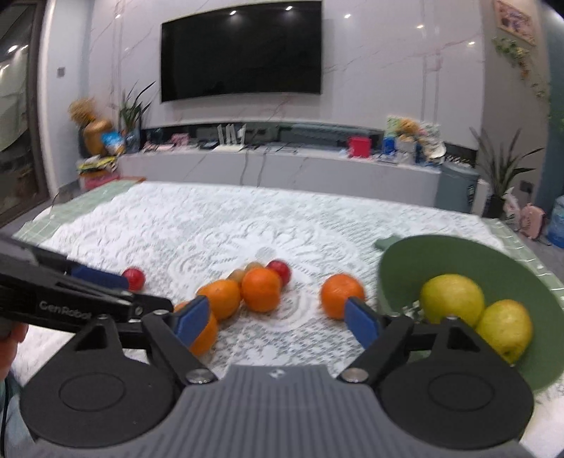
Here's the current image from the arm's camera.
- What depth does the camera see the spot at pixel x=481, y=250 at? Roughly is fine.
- 0.2 m
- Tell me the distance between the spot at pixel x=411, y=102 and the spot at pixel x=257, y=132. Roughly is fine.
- 1.1 m
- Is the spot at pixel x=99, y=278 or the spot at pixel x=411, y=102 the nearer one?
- The spot at pixel x=99, y=278
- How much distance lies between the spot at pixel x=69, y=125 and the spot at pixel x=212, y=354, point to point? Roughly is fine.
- 2.9 m
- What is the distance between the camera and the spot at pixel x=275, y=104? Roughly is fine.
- 1.7 m
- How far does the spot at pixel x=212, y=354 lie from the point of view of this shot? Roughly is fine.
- 0.2 m
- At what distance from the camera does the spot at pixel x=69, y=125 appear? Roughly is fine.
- 1.9 m
